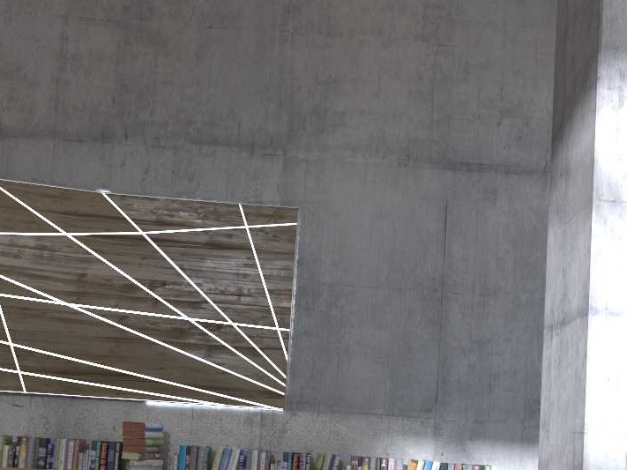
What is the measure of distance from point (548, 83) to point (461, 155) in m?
0.90

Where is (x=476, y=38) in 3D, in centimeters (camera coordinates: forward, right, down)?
(628, 127, -150)

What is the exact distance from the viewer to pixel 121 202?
5.93 m

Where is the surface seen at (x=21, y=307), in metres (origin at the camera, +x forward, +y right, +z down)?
(5.62, -2.09, 0.52)

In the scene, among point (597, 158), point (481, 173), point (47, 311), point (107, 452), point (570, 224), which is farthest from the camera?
point (481, 173)

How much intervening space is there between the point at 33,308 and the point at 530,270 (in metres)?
3.66

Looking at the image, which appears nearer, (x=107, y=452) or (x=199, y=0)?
(x=107, y=452)

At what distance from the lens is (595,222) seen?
2402 millimetres

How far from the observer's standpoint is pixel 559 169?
284 centimetres

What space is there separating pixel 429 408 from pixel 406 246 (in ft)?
4.05

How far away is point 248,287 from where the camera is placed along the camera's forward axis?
5786mm

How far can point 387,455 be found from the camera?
5.50 m

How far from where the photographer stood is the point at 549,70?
6.21 metres

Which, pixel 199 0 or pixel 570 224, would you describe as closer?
pixel 570 224

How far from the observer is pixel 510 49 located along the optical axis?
626cm

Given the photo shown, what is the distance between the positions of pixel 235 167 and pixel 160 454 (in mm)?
2205

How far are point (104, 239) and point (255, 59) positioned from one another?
1.79 meters

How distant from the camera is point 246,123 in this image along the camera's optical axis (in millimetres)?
6123

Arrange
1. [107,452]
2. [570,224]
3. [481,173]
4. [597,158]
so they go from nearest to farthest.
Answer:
[597,158] < [570,224] < [107,452] < [481,173]

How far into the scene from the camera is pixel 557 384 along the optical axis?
2.57 meters

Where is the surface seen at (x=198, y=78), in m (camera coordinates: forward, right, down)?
(6.21, -0.87, -1.16)

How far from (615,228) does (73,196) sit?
4413 millimetres

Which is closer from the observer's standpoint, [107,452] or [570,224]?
[570,224]
